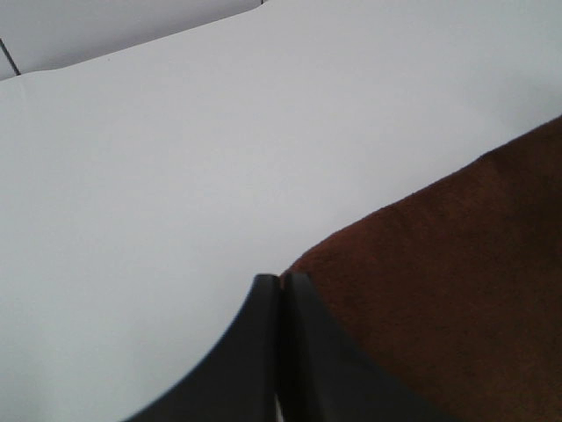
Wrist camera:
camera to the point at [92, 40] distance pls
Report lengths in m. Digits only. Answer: 0.675
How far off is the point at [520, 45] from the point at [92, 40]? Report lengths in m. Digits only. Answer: 0.596
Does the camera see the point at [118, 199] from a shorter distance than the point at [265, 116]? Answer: yes
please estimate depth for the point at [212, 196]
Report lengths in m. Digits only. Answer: 0.392
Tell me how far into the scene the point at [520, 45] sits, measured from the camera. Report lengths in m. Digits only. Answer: 0.513
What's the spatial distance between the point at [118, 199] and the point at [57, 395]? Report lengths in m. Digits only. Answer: 0.182
